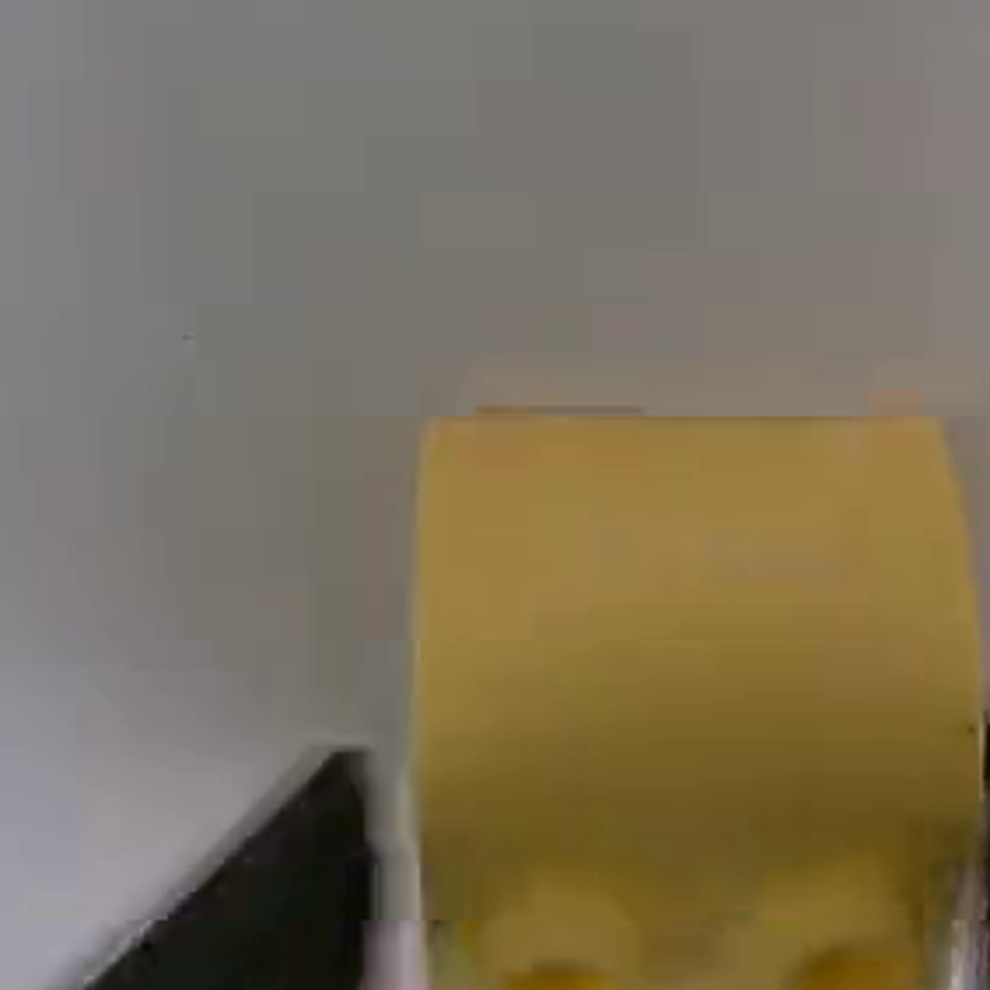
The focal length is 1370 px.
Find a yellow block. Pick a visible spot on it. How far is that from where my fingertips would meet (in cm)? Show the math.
Where the fingertips would meet: pixel (680, 813), depth ≈ 9.5 cm
Yellow block: pixel (701, 620), depth ≈ 7.6 cm
Forward = object depth - fingertip depth = 7.6 - 9.5 = -1.9 cm
Right of the fingertips ≈ 0.1 cm
Down from the fingertips ≈ -1.8 cm
Distance = √(forward² + right² + down²) = √((-1.9)² + 0.1² + (-1.8)²) = 2.6 cm
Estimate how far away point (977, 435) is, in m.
0.091
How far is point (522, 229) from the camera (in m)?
0.080
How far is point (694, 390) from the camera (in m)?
0.088
